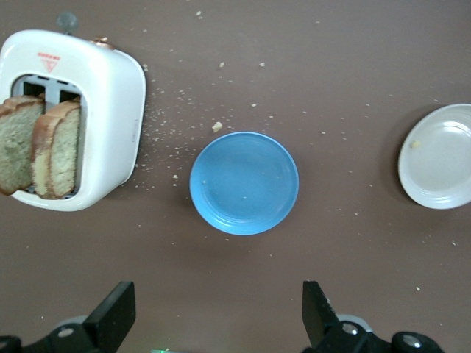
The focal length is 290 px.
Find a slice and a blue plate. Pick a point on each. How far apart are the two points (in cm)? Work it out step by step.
Slice: pixel (20, 110), depth ≈ 31.4 cm
Blue plate: pixel (244, 178), depth ≈ 54.1 cm
Gap in the image plane ≈ 26.5 cm
Depth gap = 54.1 - 31.4 = 22.7 cm
Distance = sqrt(gap in the image plane^2 + depth gap^2) = sqrt(26.5^2 + 22.7^2) = 34.9 cm
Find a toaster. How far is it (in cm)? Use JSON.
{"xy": [61, 66], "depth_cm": 32.8}
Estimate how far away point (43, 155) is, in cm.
28.8
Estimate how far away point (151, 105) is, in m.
0.50
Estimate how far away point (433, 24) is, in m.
0.48
